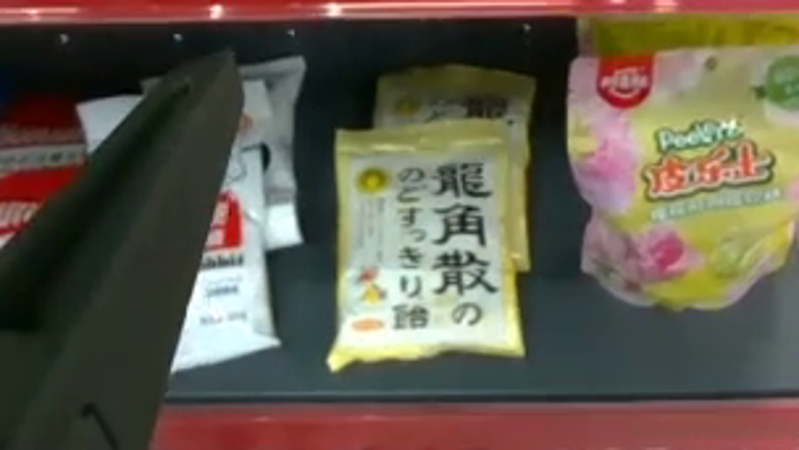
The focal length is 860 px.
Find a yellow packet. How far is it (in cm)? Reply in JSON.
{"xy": [427, 240], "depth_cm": 62.6}
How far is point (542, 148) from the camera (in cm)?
70.1
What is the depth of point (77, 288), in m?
0.08
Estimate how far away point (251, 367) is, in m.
0.58
